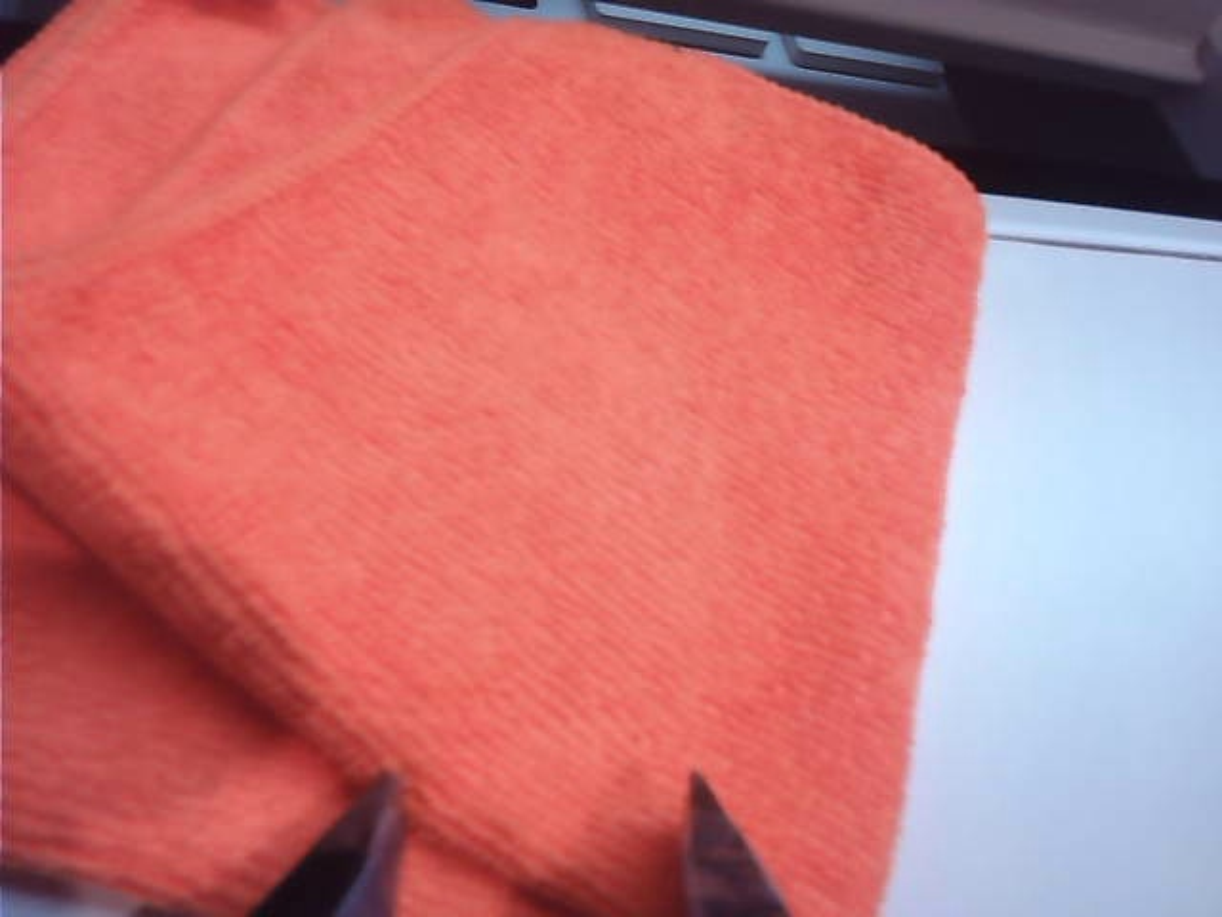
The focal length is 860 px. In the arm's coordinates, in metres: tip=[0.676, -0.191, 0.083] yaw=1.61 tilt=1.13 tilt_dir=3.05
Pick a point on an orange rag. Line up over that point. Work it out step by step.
Orange rag: at (499, 440)
Spot straight below the gripper: (519, 832)
Gap right in the picture ≈ -0.009 m
Gap up in the picture ≈ 0.056 m
Picture right, in the arm's axes = (cos(yaw), sin(yaw)) = (cos(1.61), sin(1.61)) = (-0.039, 0.999)
Picture up, in the arm's axes = (-sin(yaw), cos(yaw)) = (-0.999, -0.039)
Move = gap right × picture right + gap up × picture up = -0.009 × (-0.039, 0.999) + 0.056 × (-0.999, -0.039) = (-0.056, -0.011) m
New position = tip + move = (0.676, -0.191) + (-0.056, -0.011) = (0.620, -0.202) m
Length of the move = √((-0.056)² + (-0.011)²) = 0.057 m
Lined up before the move (within 0.02 m)? 0.057 ≥ 0.02, so no
